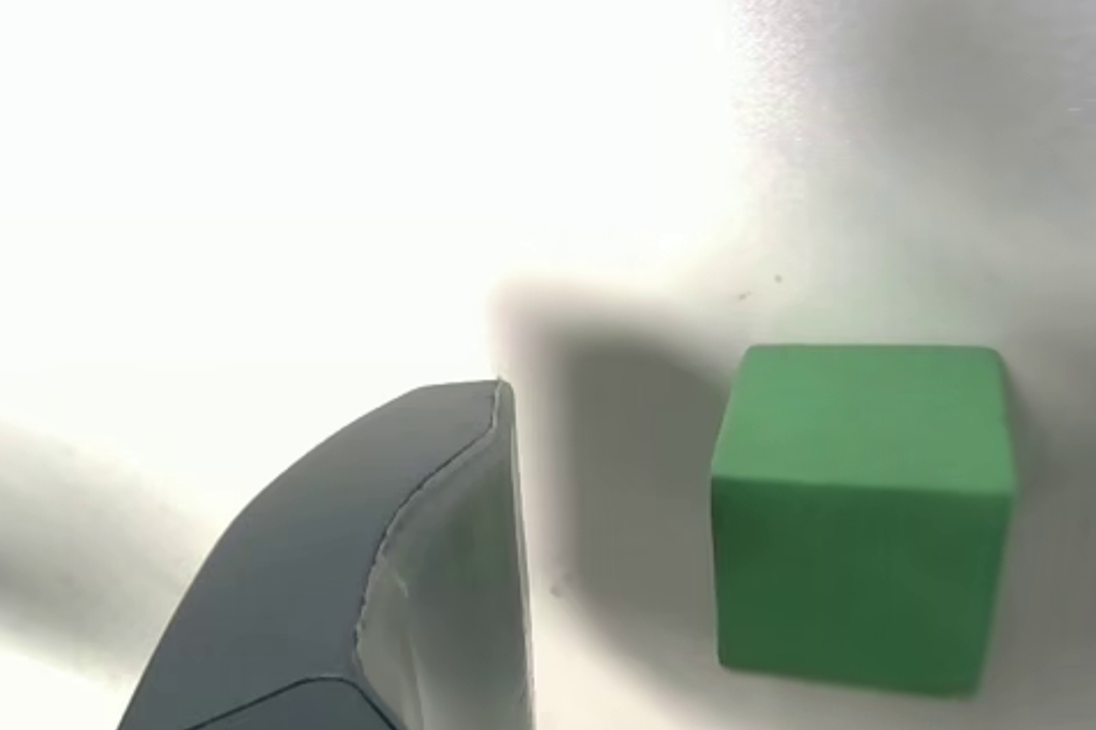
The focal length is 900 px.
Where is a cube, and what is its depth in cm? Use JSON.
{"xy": [864, 466], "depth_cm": 12.5}
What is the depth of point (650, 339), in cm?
16.5
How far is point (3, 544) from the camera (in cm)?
28.2
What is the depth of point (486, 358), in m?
0.180
